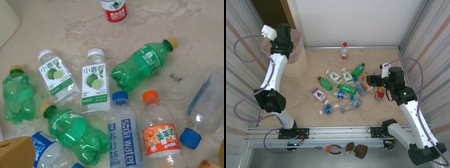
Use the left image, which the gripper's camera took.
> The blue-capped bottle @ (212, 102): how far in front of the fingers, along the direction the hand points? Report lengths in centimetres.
19.6 centimetres.
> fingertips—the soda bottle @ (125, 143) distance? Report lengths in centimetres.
21.2 centimetres.
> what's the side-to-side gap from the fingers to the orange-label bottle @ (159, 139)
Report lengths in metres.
Right: 0.052 metres.
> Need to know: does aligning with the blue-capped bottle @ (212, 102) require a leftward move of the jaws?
No.
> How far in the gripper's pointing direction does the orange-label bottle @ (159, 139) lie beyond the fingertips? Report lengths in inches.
5.8 inches.
